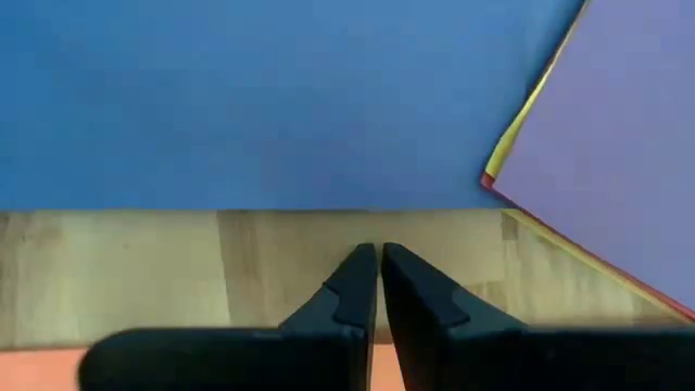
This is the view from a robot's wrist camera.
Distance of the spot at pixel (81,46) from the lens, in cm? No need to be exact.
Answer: Depth: 10 centimeters.
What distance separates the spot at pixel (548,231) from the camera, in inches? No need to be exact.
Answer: The spot at pixel (548,231) sits about 4 inches away.
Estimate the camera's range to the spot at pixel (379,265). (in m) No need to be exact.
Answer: 0.10 meters, roughly.
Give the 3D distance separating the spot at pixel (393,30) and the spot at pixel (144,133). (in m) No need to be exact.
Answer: It's about 0.08 meters.
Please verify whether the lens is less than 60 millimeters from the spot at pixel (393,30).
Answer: No
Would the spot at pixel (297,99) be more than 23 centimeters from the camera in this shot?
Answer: No
